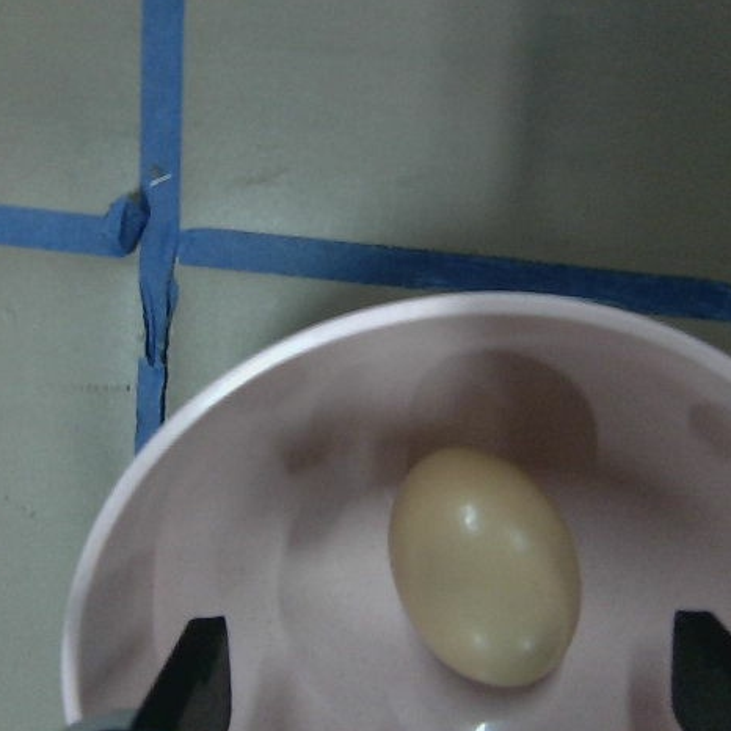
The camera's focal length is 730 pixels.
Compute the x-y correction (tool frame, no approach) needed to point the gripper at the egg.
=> right 0.8 centimeters; up 2.0 centimeters
